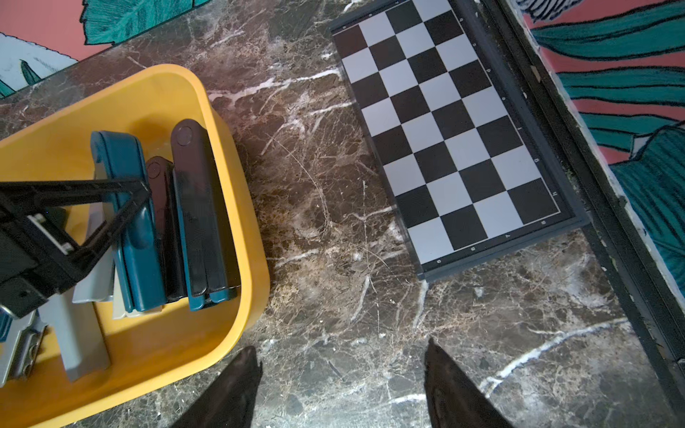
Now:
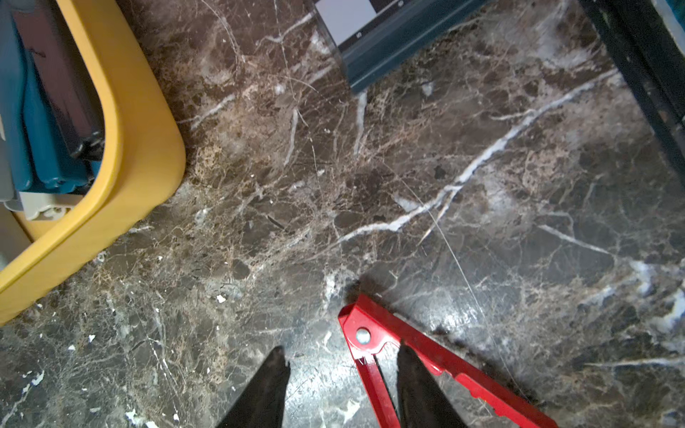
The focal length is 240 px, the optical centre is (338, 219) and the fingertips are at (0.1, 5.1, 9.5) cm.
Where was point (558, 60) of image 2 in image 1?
[582, 298]
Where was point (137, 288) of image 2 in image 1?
[189, 398]
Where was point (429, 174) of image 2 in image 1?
[474, 362]
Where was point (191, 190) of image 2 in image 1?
[263, 319]
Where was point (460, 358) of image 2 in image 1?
out of view
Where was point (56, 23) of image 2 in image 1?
[213, 201]
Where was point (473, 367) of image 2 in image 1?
out of view
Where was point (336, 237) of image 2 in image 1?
[388, 398]
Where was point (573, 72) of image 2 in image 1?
[593, 311]
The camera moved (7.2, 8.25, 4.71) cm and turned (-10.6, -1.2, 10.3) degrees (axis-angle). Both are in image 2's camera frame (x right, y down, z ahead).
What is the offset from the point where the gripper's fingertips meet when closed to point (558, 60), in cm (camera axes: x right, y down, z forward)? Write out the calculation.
Same point in image 1: (582, 298)
Lens distortion: small, but non-square pixels can throw off triangulation
Depth ~ 15.6 cm
Right of the camera ~ 14.3 cm
Down from the camera ~ -9.7 cm
From the fingertips = (right, down, depth) - fingertips = (14.3, -9.7, 15.6) - (0.1, 5.1, 9.5) = (14.2, -14.8, 6.1) cm
Is that point where the fingertips would close? no
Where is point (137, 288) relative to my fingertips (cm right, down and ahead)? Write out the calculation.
Same point in image 1: (189, 398)
Lens distortion: small
With the camera's turn undone = (189, 398) rotated by (10.6, 1.2, -10.3) degrees = (239, 355)
Shift in x = 239 - 137 = 102 px
Pixels from centre = 239 - 338 = -99 px
Depth = (focal length * move right - pixels from centre * move ahead) / shift = (240 * 7.2 - (-99) * 4.71) / 102 = (1728 - (-466.29)) / 102 = 2194.29 / 102 = 21.5 cm
Right of the camera ~ -18.1 cm
Down from the camera ~ 5.8 cm
From the fingertips = (right, down, depth) - fingertips = (-18.1, 5.8, 21.5) - (0.1, 5.1, 9.5) = (-18.2, 0.7, 12.0) cm
Is that point where the fingertips would close? no
